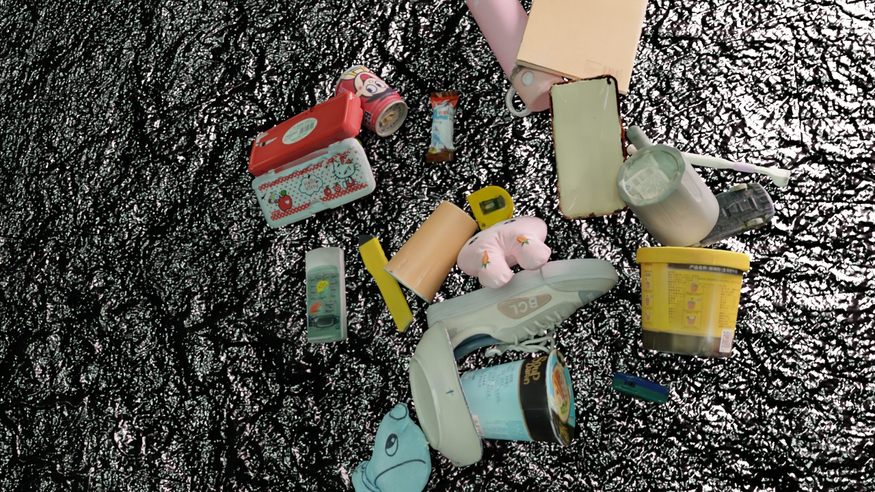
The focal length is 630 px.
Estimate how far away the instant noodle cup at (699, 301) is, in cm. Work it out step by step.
Edges: (636, 261), (749, 261)
Actual size ≈ 12.8 cm
Apparent size = 749 − 636 = 113 px
Depth = focal length × actual size / apparent size = 630 × 12.8 / 113 = 71.4 cm
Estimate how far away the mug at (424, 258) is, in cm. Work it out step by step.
Edges: (463, 210), (406, 287)
Actual size ≈ 12.7 cm
Apparent size = √((463 − 406)² + (287 − 210)²) = 96 px
Depth = focal length × actual size / apparent size = 630 × 12.7 / 96 = 83.3 cm
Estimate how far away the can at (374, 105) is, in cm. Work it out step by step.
Edges: (341, 75), (401, 126)
Actual size ≈ 11.4 cm
Apparent size = √((401 − 341)² + (126 − 75)²) = 79 px
Depth = focal length × actual size / apparent size = 630 × 11.4 / 79 = 90.9 cm
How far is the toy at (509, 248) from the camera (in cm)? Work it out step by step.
Edges: (460, 268), (547, 225)
Actual size ≈ 11.8 cm
Apparent size = √((547 − 460)² + (268 − 225)²) = 97 px
Depth = focal length × actual size / apparent size = 630 × 11.8 / 97 = 76.6 cm
